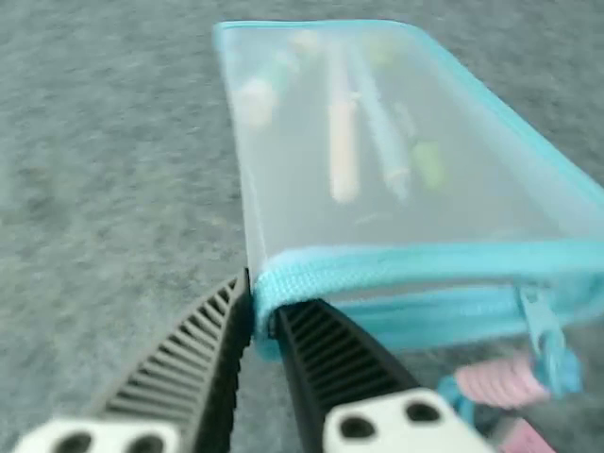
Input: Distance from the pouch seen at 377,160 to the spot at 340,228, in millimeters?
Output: 43 millimeters
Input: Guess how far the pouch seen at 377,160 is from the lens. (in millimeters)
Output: 203 millimeters
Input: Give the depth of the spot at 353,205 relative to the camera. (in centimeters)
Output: 18.9 centimeters
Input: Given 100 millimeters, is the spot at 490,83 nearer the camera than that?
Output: nope
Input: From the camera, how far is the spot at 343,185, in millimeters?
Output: 195 millimeters
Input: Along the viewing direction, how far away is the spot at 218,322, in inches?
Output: 4.0 inches
